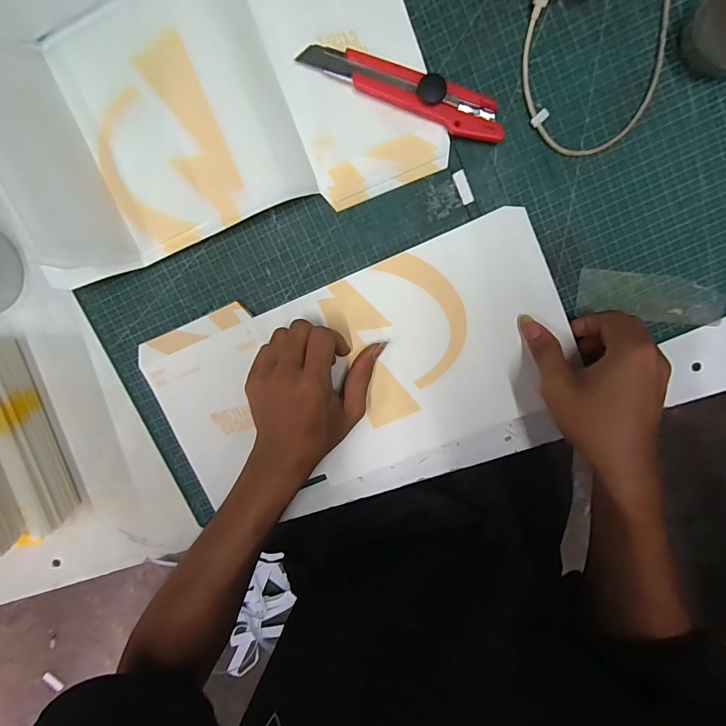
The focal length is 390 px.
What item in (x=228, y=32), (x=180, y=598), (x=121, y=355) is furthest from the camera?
(x=121, y=355)

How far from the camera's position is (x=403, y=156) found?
0.324 meters

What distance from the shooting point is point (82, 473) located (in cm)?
39.4

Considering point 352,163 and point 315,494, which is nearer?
point 352,163

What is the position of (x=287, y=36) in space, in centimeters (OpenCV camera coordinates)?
(-5.9, -25.6, 30.7)

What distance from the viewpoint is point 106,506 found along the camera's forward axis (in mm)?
403

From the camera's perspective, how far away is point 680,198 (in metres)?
0.328

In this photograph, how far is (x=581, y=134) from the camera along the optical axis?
32.2 cm

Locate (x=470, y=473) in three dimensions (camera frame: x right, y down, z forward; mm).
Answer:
(126, 130, 462)

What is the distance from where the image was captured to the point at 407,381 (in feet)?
1.162

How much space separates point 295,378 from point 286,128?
0.203 m

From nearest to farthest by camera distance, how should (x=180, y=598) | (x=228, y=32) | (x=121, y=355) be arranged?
(x=228, y=32) < (x=180, y=598) < (x=121, y=355)

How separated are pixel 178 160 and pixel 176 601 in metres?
0.367

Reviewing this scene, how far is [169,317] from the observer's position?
0.360 metres

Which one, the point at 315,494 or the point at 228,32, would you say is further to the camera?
the point at 315,494

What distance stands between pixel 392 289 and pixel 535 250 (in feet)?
0.399

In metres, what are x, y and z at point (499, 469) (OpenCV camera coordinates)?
(0.157, 0.123, 0.453)

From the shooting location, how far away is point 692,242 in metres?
0.333

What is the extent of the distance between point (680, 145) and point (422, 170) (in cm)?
21.2

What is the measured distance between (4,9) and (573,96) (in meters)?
0.464

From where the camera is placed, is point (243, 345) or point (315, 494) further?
point (315, 494)

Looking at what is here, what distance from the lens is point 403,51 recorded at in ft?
1.033

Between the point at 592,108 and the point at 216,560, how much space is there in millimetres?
488
